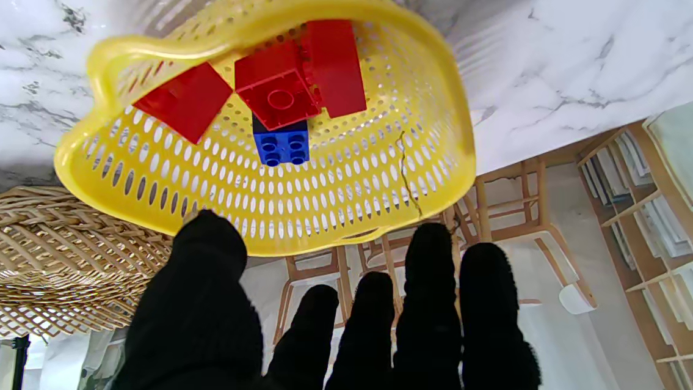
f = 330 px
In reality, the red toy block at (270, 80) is 3.0 cm wide.
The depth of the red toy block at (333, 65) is 14.4 cm.
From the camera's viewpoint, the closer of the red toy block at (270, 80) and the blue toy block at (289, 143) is the red toy block.
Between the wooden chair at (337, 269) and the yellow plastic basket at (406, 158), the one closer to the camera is the yellow plastic basket.
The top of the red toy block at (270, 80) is 3.4 cm above the table.
